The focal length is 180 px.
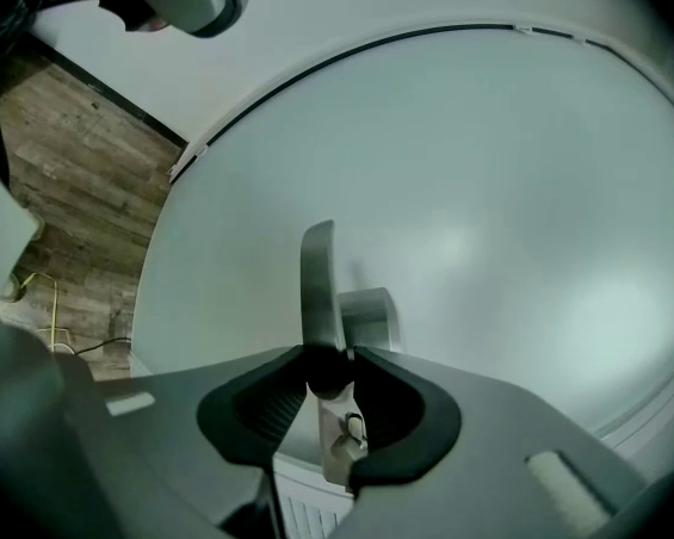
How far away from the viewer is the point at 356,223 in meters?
0.205

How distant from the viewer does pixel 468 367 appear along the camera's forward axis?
0.126 metres

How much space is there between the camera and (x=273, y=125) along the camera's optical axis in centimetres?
36.8

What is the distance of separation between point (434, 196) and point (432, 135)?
10.3cm

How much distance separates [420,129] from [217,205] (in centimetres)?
45.4

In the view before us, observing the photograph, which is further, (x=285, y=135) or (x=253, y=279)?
(x=285, y=135)

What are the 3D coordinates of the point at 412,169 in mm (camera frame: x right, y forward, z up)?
(91, 191, 119)

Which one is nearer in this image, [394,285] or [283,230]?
[394,285]

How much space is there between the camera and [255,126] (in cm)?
41.7

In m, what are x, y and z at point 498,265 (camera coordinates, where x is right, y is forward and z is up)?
(0.147, 0.134, 0.002)

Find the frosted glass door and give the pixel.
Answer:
(524, 200)

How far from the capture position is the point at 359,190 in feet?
0.701

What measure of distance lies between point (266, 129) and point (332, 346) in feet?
1.742

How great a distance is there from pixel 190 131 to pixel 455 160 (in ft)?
3.532

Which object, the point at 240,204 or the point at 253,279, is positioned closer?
the point at 253,279

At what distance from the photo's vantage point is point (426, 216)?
17.2 cm

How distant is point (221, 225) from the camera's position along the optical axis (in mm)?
350

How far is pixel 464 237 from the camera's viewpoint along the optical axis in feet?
0.499
